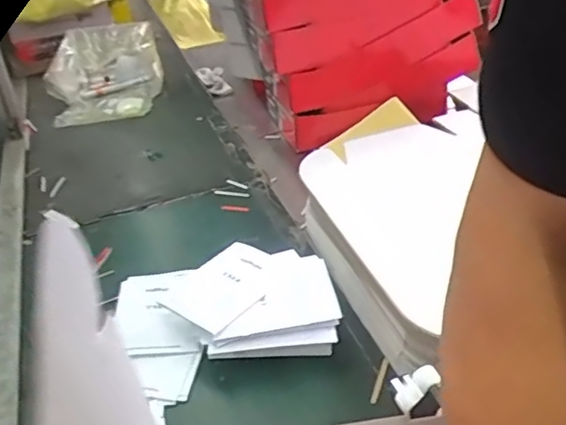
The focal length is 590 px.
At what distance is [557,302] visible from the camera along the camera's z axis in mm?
285

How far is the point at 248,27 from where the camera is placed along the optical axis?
45.45 inches

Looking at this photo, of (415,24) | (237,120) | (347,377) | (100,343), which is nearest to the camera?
(347,377)

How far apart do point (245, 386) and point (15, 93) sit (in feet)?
3.84

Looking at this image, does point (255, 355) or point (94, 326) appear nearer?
point (255, 355)

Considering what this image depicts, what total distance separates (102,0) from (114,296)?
1128 millimetres

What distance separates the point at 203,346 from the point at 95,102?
89.8cm

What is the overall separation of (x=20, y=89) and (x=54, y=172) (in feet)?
1.69

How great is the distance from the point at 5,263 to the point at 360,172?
0.54 meters

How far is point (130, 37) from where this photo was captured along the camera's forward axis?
55.60 inches

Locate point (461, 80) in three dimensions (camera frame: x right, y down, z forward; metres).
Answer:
(0.341, -0.253, 1.131)

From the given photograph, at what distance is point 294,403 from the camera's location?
25.13 inches

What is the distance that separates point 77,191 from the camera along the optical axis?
3.395ft

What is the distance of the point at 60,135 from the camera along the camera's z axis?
4.098 ft

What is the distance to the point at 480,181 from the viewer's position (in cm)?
29.3

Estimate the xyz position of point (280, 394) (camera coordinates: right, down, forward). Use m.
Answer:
(-0.003, 0.199, 0.645)

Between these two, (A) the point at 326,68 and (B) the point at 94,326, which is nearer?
(B) the point at 94,326

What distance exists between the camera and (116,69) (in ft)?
4.72

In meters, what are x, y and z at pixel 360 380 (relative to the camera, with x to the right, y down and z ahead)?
(0.085, 0.186, 0.655)

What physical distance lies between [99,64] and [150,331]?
36.44 inches

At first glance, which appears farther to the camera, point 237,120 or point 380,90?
point 237,120

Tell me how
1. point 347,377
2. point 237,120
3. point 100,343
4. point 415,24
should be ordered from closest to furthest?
point 347,377 → point 100,343 → point 415,24 → point 237,120

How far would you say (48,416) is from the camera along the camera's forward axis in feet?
2.20
